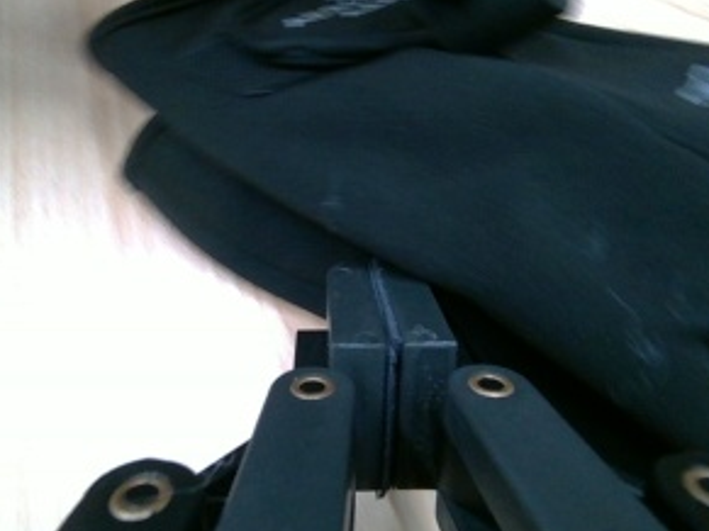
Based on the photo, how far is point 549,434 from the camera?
59 millimetres

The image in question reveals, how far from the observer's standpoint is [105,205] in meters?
0.14

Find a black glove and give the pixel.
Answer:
(568, 176)

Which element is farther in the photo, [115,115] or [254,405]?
[115,115]

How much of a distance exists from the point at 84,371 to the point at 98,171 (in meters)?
0.06

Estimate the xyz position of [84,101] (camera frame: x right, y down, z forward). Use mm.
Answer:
(-87, -53, 164)

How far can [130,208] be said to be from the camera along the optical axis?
0.14m

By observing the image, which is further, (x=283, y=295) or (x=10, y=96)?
(x=10, y=96)

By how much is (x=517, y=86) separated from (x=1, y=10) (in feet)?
0.65

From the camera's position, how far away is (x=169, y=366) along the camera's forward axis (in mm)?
118

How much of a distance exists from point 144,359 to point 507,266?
3.28 inches

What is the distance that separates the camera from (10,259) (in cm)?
13.6

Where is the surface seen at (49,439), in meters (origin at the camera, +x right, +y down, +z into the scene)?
(-0.067, 0.038, 0.112)

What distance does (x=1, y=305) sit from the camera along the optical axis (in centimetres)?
12.9

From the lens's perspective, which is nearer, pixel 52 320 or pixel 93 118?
pixel 52 320

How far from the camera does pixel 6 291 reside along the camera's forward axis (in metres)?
0.13

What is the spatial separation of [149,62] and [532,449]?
0.16 m

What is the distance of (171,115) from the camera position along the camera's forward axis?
13.9 centimetres
